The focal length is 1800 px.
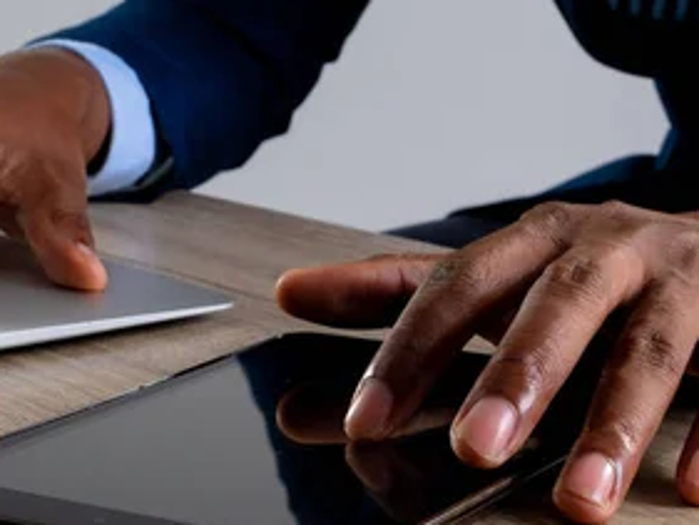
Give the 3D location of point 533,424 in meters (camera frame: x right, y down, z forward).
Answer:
(0.06, 0.05, 0.58)

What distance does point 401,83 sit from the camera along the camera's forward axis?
369 centimetres

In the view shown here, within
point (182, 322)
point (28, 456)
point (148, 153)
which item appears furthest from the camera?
point (148, 153)

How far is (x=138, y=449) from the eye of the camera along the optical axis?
1.91 feet

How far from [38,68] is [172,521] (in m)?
0.58

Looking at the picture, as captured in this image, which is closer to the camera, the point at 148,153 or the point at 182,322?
the point at 182,322

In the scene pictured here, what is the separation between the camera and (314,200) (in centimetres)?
375

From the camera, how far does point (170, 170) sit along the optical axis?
1.13 meters

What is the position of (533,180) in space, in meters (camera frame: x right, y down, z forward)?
(0.39, -0.17, 3.81)

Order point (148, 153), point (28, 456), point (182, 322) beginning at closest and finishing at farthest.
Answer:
point (28, 456), point (182, 322), point (148, 153)

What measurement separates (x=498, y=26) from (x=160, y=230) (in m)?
2.73

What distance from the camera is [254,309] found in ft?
2.71

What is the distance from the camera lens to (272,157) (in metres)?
3.70

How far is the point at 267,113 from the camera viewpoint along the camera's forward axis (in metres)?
1.30

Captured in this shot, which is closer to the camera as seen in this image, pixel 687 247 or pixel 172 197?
pixel 687 247

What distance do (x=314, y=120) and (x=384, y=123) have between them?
14 centimetres

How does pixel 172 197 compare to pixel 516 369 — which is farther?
pixel 172 197

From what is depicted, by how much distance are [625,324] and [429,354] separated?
73 mm

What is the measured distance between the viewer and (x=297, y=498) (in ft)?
1.76

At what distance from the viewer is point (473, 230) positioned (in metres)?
1.24

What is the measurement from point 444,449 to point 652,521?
2.7 inches

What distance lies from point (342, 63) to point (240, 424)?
3.06m

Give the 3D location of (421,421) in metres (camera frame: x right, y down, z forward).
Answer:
(0.02, 0.05, 0.61)
